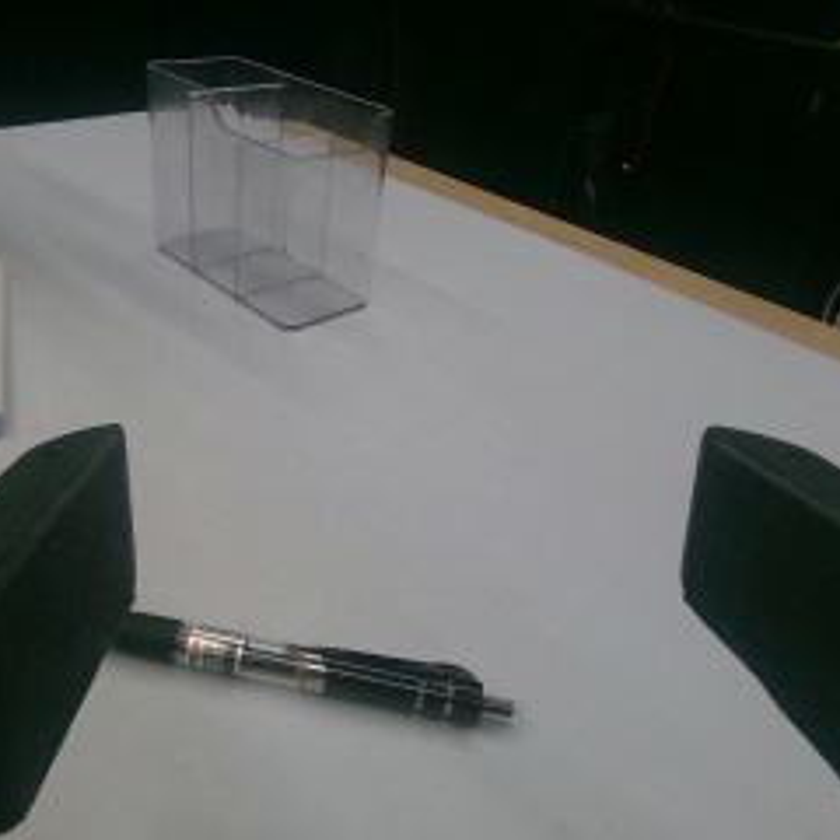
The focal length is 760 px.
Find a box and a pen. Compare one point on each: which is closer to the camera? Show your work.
Box: at (222, 232), depth ≈ 38.4 cm
Pen: at (428, 691), depth ≈ 20.2 cm
Comparison: 20.2 < 38.4
Closer to the camera: pen
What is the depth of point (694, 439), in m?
0.332
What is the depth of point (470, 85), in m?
1.627
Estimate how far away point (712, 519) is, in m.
0.091
